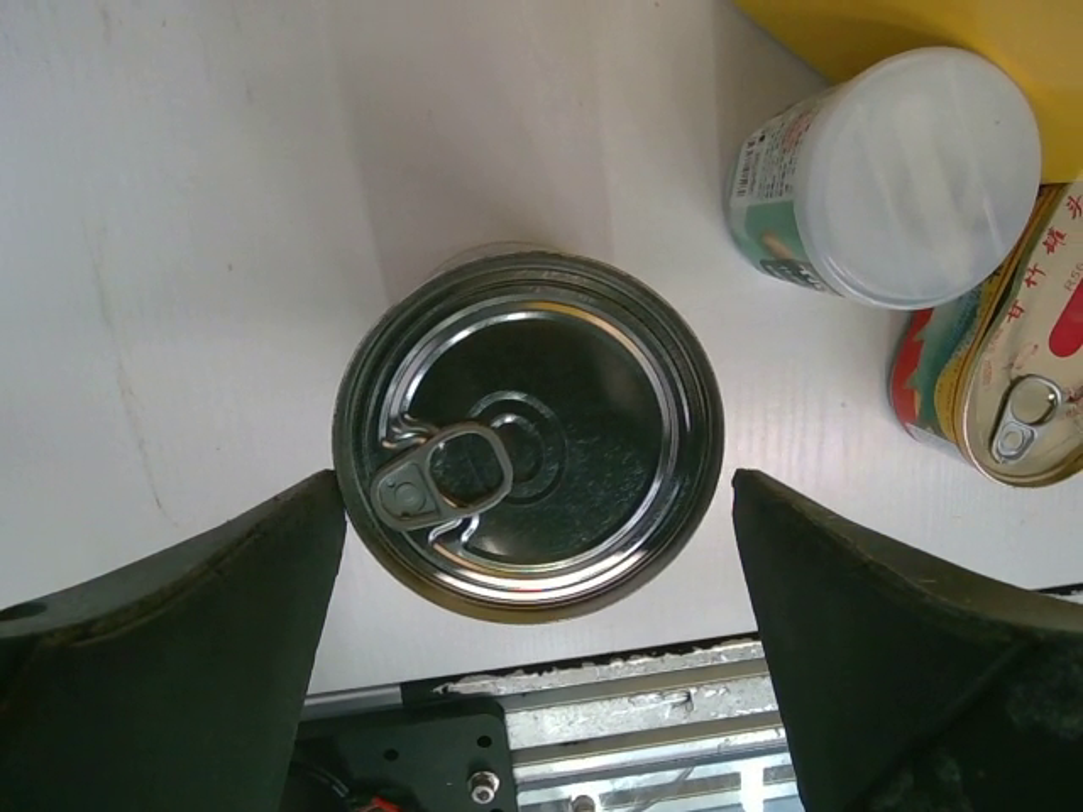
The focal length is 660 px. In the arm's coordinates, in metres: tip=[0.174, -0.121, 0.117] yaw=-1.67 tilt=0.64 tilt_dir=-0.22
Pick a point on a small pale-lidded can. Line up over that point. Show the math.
Small pale-lidded can: at (987, 376)
Going straight down, the gripper lands at: (536, 489)
Offset right in the picture ≈ 0.161 m
Offset up in the picture ≈ 0.009 m
Picture right, in the arm's axes = (cos(yaw), sin(yaw)) = (cos(-1.67), sin(-1.67)) = (-0.099, -0.995)
Picture up, in the arm's axes = (-sin(yaw), cos(yaw)) = (0.995, -0.099)
Move = offset right × picture right + offset up × picture up = 0.161 × (-0.099, -0.995) + 0.009 × (0.995, -0.099) = (-0.007, -0.161) m
Target = tip + move = (0.174, -0.121) + (-0.007, -0.161) = (0.167, -0.282) m
Length of the move = √((-0.007)² + (-0.161)²) = 0.161 m
Lined up before the move (within 0.02 m)? 0.161 ≥ 0.02, so no
